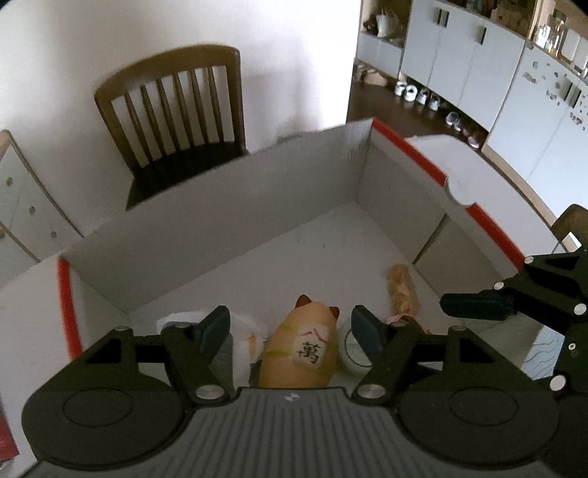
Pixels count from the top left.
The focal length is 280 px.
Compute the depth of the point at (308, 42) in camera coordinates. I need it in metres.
The camera is 0.799 m from the point at (308, 42).

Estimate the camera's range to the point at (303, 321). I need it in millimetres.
170 mm from the camera.

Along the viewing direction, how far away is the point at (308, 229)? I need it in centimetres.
Roughly 28.4 cm from the viewpoint.

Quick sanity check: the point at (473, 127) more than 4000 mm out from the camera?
nope

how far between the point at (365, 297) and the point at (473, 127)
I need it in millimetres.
Around 2160 mm.

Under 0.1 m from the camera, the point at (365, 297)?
nope

